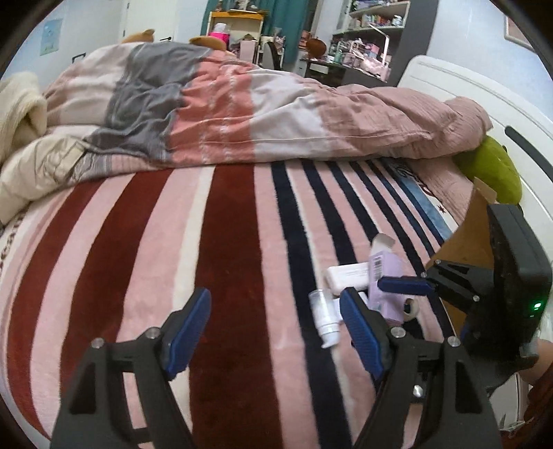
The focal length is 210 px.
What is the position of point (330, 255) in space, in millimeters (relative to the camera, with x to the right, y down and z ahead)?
(71, 29, 271)

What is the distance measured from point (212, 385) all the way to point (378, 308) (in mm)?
179

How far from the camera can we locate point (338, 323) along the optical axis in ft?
0.671

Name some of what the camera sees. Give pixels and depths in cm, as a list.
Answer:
- flat box (347, 276): 23.3 cm
- carton (390, 265): 22.1 cm
- bottle (325, 319): 20.1 cm
- striped blanket (225, 242): 25.2 cm

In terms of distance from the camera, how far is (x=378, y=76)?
41.94 inches

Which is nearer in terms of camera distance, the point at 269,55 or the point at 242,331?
the point at 242,331

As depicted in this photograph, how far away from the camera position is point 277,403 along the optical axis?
139mm

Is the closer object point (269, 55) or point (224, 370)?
point (224, 370)

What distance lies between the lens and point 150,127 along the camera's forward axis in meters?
0.306

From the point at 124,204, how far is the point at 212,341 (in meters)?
0.237

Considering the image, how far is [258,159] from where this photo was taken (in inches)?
15.30

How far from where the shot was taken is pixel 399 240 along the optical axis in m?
0.323

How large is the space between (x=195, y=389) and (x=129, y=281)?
0.430ft

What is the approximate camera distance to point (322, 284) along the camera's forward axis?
23.9 cm

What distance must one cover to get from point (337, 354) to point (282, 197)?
243 millimetres

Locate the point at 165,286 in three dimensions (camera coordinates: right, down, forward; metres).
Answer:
(-0.115, 0.055, 0.194)

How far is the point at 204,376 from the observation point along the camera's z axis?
5.66 inches

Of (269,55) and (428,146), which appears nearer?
(428,146)
